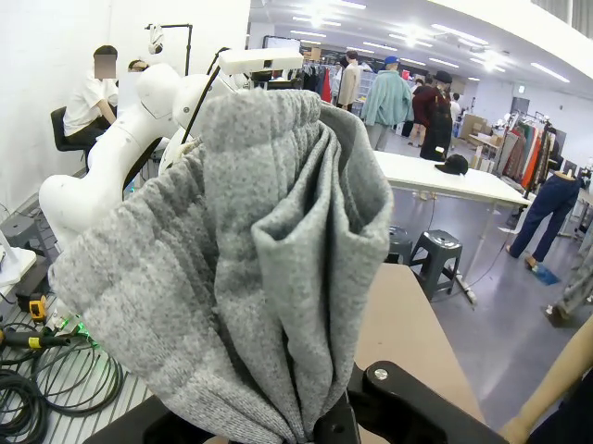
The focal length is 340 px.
How far does the camera sit from the spot at pixel x=412, y=72, in meters?
Answer:
Approx. 5.34 meters
Depth estimate for the spot at pixel x=57, y=90, please. Use meters.
Answer:
Approx. 2.42 meters
What's the spatial distance between the spot at pixel x=556, y=339 and the spot at pixel x=57, y=141, in meters?
Answer:
Approx. 4.20 meters
Which would the camera see as farther away: the spot at pixel x=169, y=34 or the spot at pixel x=392, y=75?
Answer:
The spot at pixel x=392, y=75
The spot at pixel x=57, y=141 and the spot at pixel x=504, y=200: which of them is farther from the lens?
Answer:
The spot at pixel x=57, y=141
Please tell me the depth of the spot at pixel x=556, y=339 as seen from the camera. Use meters.
Answer:
Approx. 1.89 meters
